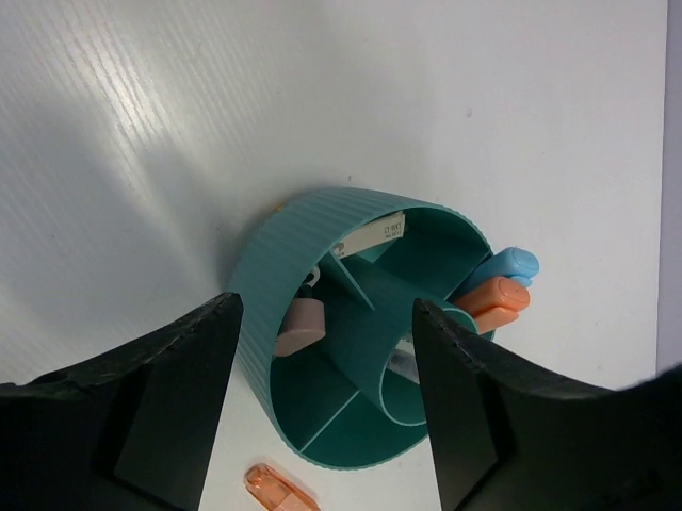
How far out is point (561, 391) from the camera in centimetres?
6.7

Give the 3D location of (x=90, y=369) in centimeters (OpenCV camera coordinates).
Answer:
(-4.9, 2.1, 8.0)

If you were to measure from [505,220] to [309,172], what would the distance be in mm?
205

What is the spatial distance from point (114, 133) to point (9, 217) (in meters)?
0.063

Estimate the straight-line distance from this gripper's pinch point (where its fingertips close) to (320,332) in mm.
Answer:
46

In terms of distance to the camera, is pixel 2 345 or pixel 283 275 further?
pixel 2 345

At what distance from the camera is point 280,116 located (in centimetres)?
24.8

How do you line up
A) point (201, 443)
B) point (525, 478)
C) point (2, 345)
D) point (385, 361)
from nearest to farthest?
point (525, 478), point (201, 443), point (385, 361), point (2, 345)

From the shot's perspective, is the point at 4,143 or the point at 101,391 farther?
the point at 4,143

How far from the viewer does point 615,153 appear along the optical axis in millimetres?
443

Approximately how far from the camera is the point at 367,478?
38.2cm

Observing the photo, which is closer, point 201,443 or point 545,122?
point 201,443

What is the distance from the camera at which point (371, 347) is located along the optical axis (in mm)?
191

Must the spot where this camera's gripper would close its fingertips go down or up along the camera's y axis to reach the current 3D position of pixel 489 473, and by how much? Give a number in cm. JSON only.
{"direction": "down", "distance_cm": 2.1}

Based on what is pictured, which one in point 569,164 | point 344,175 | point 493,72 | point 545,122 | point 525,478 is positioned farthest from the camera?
point 569,164

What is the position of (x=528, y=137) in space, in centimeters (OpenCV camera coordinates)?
(16.4, -10.7, 36.4)

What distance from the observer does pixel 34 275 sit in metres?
0.207

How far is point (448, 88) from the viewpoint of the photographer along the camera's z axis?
305 mm

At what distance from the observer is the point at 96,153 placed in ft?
0.677

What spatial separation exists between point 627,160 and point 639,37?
0.122 m

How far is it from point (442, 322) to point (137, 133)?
18.3 cm

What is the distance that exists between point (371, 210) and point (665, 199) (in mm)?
523

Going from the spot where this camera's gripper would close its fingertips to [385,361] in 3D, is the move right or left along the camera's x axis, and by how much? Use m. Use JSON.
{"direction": "right", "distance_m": 0.025}

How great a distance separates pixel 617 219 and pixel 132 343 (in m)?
0.540

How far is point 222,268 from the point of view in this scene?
25.6 cm

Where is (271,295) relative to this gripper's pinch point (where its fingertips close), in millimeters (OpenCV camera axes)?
(-25, 0, 39)

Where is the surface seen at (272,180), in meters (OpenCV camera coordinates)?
(-0.042, -0.048, 0.257)
